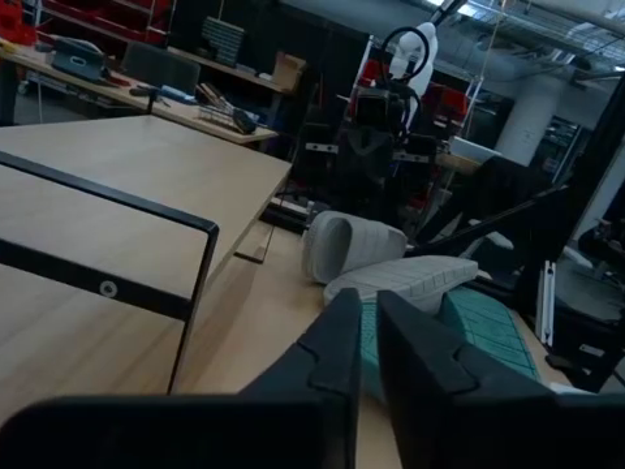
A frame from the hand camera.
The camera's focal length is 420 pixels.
| the point at (34, 154) camera distance (centimeters) | 28.1 |
| the point at (179, 211) depth value (centimeters) | 17.8 |
| the point at (0, 57) → the point at (306, 335) length (centimeters) | 306.0 |
| the point at (306, 335) depth (from camera) (centimeters) | 7.7 |
| depth offset the point at (89, 127) relative to the point at (194, 309) (centimeters) | 20.2 |
| measured depth of the point at (0, 57) (centimeters) | 239.8 |
| straight-line distance the point at (34, 154) to the point at (194, 309) (centimeters) | 17.9 |
